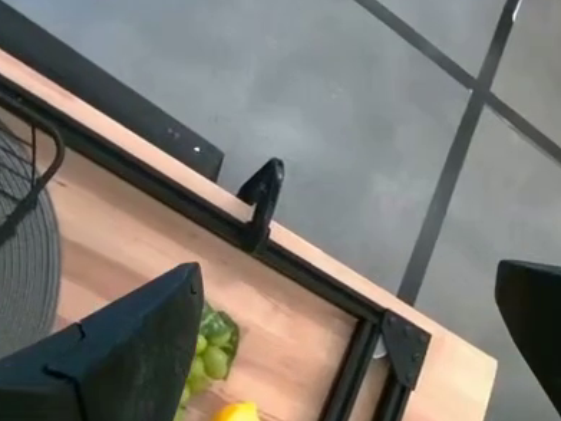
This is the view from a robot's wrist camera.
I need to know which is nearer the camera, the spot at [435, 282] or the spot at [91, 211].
The spot at [91, 211]
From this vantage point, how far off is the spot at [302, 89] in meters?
About 1.58m
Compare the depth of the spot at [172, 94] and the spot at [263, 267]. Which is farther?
The spot at [172, 94]
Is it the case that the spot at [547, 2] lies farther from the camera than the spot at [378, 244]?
Yep
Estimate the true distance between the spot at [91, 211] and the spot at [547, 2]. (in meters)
About 2.54m
